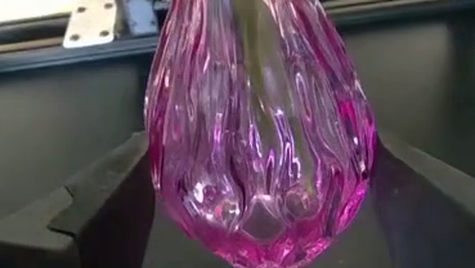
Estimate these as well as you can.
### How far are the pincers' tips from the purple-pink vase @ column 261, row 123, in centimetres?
1.9

